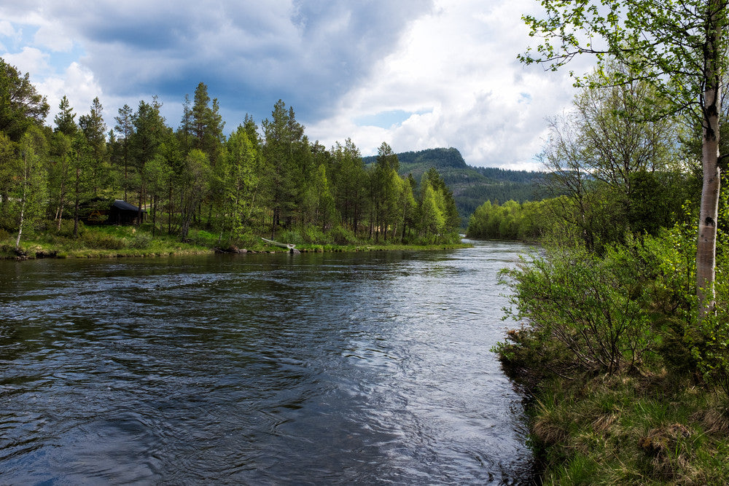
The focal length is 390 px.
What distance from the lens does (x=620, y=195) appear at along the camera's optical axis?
17812 millimetres

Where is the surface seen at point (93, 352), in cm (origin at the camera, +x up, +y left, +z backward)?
(-327, 811, -1156)

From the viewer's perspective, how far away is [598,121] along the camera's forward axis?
64.7 feet

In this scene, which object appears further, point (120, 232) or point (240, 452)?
point (120, 232)

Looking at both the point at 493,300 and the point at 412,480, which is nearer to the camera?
the point at 412,480

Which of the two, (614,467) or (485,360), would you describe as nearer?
(614,467)

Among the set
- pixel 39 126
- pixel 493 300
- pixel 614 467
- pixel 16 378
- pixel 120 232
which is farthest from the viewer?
pixel 39 126

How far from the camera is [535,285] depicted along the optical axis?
8328mm

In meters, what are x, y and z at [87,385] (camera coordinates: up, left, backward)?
(-3.41, 6.61, -9.22)

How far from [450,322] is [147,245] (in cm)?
4065

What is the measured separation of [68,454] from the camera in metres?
6.47

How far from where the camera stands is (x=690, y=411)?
18.6 feet

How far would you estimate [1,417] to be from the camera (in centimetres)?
747

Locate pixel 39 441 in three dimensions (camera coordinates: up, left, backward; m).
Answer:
(-3.50, 5.71, -6.79)

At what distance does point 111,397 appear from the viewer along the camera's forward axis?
8.66 meters

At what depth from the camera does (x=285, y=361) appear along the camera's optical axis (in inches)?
446

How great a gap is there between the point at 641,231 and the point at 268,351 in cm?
1612

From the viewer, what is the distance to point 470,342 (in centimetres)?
1388

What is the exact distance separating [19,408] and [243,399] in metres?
4.42

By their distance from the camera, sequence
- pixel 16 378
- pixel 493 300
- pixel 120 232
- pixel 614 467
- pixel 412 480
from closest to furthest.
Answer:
pixel 614 467
pixel 412 480
pixel 16 378
pixel 493 300
pixel 120 232

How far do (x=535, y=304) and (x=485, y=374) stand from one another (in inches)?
137

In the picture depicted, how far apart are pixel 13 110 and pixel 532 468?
70159 millimetres

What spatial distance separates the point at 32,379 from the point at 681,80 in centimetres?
1522
